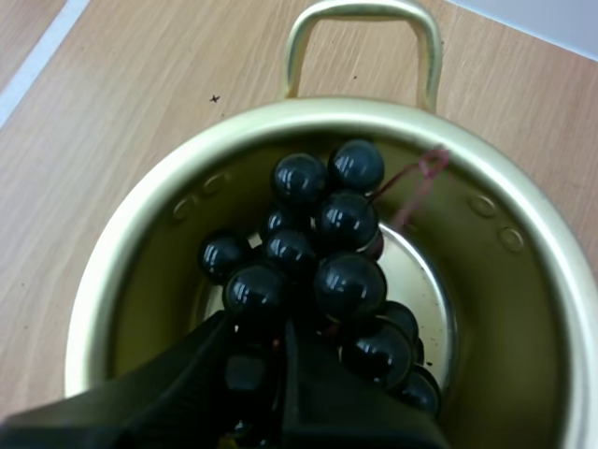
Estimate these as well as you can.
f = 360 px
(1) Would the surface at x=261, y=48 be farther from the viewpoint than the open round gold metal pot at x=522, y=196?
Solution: yes
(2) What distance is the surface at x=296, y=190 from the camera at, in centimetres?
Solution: 11.5
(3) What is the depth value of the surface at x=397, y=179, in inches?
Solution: 5.6
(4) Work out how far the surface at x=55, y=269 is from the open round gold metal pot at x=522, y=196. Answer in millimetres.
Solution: 210
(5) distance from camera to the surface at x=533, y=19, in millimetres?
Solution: 208
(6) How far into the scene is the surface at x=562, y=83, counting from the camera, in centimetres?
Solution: 20.2
